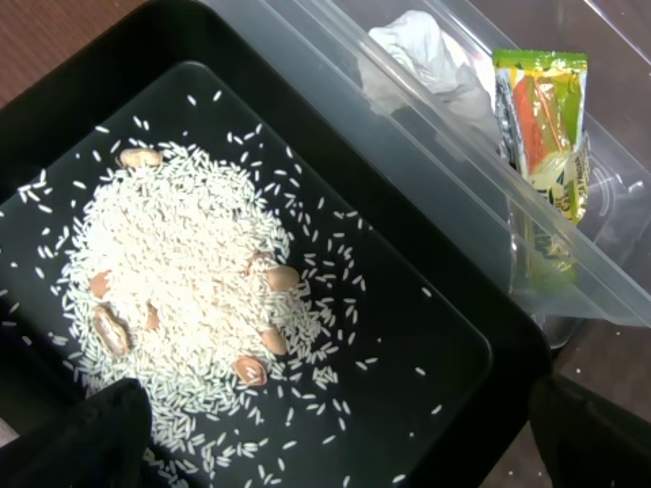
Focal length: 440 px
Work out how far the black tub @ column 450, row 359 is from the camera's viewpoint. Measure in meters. 0.244 m
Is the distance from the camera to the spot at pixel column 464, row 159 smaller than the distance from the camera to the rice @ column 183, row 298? yes
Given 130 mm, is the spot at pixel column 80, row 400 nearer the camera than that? no
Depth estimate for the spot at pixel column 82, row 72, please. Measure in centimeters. 20.9 cm
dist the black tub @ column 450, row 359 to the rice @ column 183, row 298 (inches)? 5.8 in
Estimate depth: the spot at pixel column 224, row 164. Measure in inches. 9.5 in
